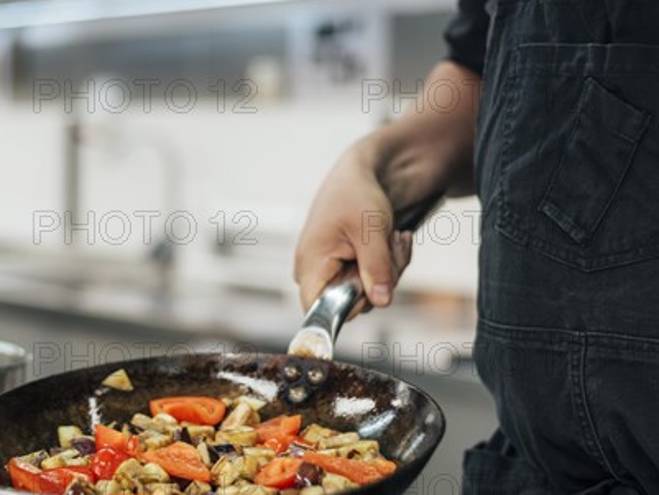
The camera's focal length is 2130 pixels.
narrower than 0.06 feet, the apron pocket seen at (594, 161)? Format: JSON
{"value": false}
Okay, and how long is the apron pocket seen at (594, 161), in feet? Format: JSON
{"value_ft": 0.3}
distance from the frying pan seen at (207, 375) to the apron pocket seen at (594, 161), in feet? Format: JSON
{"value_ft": 0.9}
